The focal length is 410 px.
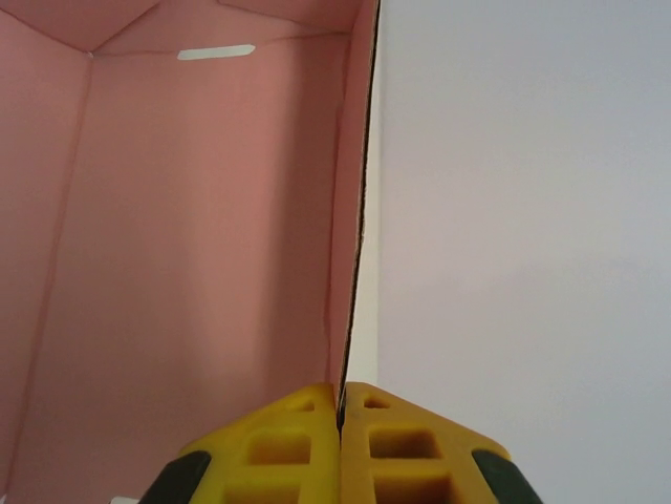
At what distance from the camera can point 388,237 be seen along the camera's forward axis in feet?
1.72

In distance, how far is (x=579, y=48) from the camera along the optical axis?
1.416 ft

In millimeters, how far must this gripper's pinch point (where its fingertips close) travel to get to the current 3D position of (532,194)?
432

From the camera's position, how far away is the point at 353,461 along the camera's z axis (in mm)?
62

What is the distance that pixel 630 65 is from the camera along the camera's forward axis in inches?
16.27

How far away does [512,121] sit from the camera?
46.2 centimetres

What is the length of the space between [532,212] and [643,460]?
280 mm

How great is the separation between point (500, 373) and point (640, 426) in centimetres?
14.1

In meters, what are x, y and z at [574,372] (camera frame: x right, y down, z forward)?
(0.258, 0.132, 0.442)

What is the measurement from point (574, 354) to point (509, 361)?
0.07 meters

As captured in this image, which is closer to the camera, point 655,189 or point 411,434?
point 411,434

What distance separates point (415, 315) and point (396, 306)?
1.04 inches

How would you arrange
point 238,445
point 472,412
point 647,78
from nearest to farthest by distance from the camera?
point 238,445 < point 647,78 < point 472,412

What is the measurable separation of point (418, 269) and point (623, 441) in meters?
0.28

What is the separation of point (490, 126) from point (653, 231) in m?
0.20

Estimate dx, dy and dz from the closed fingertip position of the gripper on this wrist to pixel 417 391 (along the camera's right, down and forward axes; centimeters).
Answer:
(10.0, 13.9, 41.8)

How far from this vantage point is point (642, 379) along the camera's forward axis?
0.42 m

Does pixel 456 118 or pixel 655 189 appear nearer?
pixel 655 189

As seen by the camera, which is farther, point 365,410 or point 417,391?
point 417,391

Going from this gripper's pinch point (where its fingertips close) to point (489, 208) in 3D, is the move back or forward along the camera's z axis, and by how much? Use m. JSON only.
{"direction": "forward", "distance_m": 0.380}

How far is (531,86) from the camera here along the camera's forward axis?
0.45m

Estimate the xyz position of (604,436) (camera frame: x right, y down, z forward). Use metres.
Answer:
(0.285, 0.197, 0.433)

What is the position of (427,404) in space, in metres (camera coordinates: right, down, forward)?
(0.112, 0.191, 0.508)

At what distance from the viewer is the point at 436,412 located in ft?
1.65

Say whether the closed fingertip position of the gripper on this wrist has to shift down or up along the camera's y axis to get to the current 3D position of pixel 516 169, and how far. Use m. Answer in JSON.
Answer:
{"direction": "up", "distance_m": 0.128}

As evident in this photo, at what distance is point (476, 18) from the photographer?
0.48 metres

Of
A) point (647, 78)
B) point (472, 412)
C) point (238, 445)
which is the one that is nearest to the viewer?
point (238, 445)
